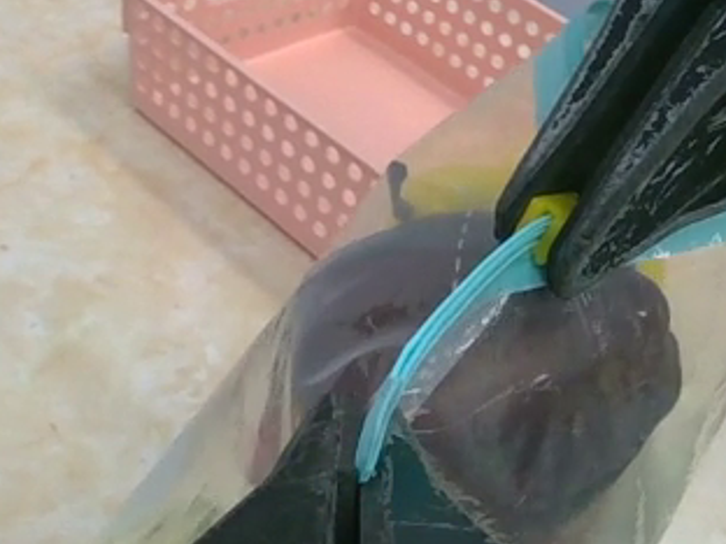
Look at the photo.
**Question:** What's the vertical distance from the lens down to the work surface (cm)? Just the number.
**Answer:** 35.1

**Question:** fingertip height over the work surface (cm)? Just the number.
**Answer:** 23.5

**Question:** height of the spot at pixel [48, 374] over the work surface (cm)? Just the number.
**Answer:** 0.0

